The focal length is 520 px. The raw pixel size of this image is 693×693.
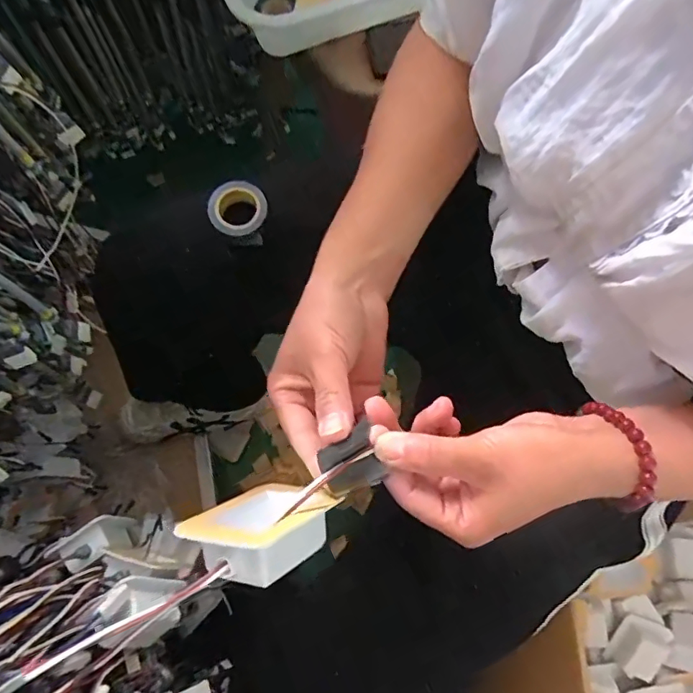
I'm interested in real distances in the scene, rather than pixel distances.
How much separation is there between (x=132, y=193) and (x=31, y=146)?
0.425 metres

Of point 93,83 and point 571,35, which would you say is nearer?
point 571,35

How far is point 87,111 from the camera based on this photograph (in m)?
0.862

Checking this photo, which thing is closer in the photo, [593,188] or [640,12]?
[640,12]

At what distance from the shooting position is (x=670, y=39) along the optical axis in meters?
0.203

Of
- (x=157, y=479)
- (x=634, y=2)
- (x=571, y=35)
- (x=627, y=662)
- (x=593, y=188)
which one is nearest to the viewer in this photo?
(x=634, y=2)

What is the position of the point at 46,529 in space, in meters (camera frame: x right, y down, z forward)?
(-0.422, 0.258, 0.703)

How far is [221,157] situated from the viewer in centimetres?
111.4

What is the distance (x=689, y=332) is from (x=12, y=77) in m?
0.658

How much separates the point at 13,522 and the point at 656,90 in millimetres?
781

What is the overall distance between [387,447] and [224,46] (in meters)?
0.875

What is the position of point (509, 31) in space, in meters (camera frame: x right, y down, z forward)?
(0.082, -0.158, 0.270)

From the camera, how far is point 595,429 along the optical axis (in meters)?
0.285

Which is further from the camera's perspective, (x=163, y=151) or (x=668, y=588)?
(x=163, y=151)

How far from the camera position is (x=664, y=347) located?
0.907 feet

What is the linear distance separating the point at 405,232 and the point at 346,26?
0.438 m

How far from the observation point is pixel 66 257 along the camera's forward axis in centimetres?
69.5

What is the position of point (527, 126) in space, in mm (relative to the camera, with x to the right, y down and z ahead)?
(92, -111, 270)

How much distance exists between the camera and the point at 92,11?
2.428 ft

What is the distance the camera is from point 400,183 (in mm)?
353

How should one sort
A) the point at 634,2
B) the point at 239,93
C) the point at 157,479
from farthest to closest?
1. the point at 239,93
2. the point at 157,479
3. the point at 634,2

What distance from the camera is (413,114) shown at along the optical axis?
36.6 cm

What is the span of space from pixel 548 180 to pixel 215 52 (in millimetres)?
822
